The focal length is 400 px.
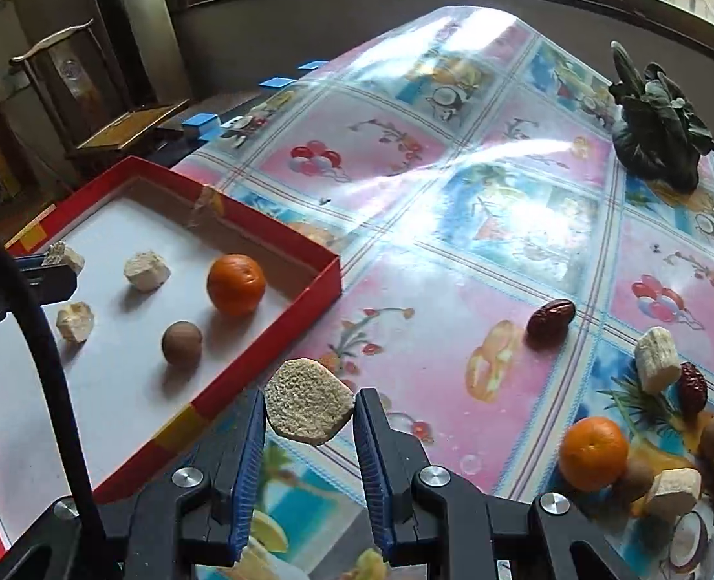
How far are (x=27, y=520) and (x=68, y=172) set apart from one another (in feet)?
5.95

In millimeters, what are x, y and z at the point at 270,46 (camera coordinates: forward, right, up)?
(1451, -334, 1046)

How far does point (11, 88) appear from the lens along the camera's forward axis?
3.637 ft

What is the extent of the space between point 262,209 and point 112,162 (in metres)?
1.29

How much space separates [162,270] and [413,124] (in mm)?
259

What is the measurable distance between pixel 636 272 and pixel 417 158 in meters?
0.21

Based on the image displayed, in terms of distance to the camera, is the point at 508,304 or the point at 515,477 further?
the point at 508,304

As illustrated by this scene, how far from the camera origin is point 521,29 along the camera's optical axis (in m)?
0.43

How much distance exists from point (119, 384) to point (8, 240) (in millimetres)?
1606

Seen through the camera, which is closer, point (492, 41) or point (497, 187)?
point (497, 187)

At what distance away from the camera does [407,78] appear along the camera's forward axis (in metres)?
0.38

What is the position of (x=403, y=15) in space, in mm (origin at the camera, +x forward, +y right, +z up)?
(1116, 189, 923)

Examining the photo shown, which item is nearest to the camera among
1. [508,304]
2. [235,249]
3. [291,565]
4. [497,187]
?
[291,565]

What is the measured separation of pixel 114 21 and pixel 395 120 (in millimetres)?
1733

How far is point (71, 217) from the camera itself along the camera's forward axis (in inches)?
11.71

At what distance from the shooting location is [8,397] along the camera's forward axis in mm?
185

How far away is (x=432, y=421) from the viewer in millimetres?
182

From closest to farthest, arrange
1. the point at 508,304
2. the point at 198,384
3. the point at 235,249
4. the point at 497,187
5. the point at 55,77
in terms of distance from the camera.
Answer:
the point at 198,384
the point at 508,304
the point at 235,249
the point at 497,187
the point at 55,77

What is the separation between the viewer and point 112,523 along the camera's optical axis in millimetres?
56

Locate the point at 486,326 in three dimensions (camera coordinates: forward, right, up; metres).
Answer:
(0.217, 0.073, -0.020)

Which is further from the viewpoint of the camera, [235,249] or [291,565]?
[235,249]

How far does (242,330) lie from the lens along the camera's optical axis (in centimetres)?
22.1

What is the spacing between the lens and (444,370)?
0.660 feet
